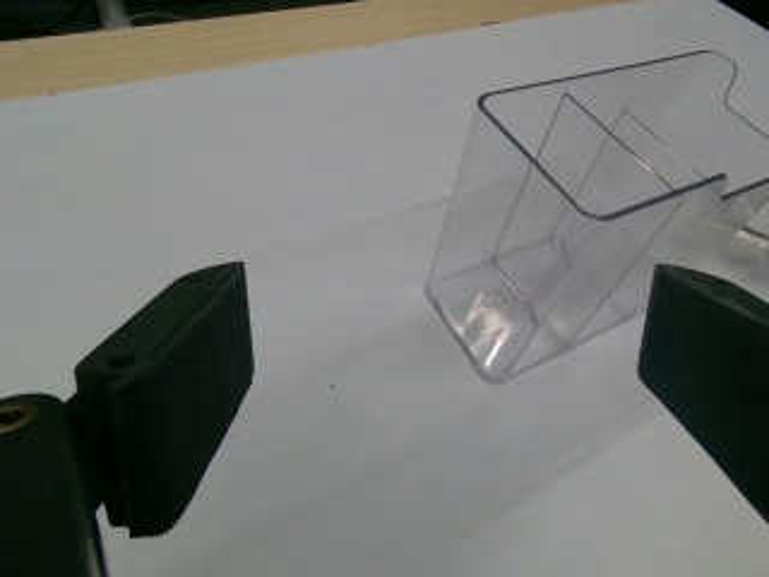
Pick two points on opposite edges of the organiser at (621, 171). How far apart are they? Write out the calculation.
Physical size ≈ 15.4 cm
Opposite edges: (429, 289), (726, 99)
Size in the image = √((726 − 429)² + (289 − 99)²) = 353 px
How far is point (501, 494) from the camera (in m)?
0.197
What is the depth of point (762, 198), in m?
0.209
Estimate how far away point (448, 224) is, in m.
0.212
